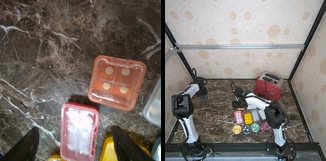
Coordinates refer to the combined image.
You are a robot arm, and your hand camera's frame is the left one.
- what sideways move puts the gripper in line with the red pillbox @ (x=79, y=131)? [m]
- right by 0.005 meters
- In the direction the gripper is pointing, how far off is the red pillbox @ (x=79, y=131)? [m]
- 0.044 meters
